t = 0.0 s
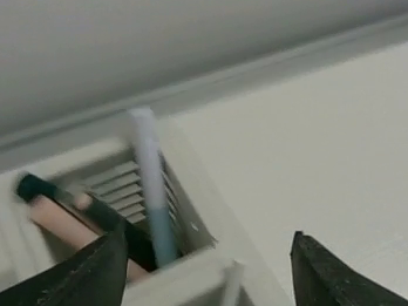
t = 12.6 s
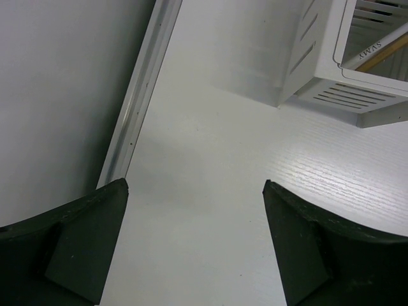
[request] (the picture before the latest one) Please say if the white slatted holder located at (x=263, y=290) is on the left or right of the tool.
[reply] right
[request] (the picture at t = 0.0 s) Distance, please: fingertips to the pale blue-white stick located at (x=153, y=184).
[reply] roughly 110 millimeters
